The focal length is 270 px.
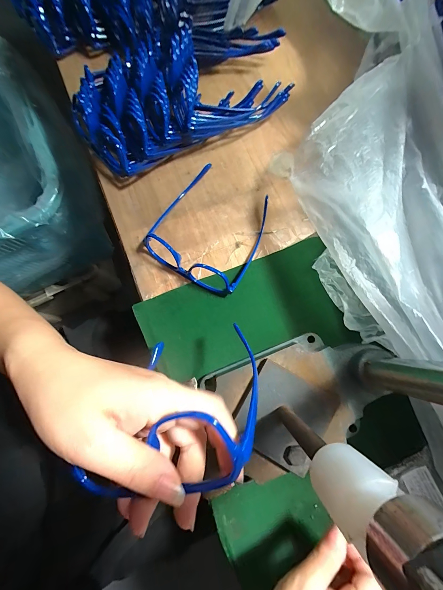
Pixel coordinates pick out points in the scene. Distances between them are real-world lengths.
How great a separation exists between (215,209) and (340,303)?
193mm

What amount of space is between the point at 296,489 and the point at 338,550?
67 mm

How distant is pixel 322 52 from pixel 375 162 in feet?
1.17

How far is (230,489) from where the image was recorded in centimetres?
27.7

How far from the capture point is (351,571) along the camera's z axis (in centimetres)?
21.3

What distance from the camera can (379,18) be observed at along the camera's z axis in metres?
0.30

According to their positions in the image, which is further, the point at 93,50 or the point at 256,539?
the point at 93,50

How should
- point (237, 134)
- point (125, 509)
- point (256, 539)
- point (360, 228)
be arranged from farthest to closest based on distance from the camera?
point (237, 134) > point (256, 539) > point (360, 228) > point (125, 509)

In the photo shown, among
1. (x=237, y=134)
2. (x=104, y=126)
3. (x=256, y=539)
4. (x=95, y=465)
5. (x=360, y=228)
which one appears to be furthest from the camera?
(x=237, y=134)

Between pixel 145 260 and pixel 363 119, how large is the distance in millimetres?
276

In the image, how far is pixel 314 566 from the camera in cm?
20.7

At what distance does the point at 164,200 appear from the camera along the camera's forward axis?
34.5 cm

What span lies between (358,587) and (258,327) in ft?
0.72

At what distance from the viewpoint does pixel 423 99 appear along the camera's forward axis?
0.24 metres

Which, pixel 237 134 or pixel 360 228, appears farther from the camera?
pixel 237 134

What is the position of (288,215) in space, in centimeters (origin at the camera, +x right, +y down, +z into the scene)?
(8.6, -10.2, 34.0)

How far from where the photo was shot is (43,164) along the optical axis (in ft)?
1.56

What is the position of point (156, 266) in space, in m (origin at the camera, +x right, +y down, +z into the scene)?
(-0.082, -0.036, 0.331)

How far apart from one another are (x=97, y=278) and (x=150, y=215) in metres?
0.68

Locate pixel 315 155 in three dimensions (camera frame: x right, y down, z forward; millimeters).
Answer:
(92, -137, 262)

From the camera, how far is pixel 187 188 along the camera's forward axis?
34.4cm

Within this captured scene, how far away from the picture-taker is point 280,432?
0.826ft
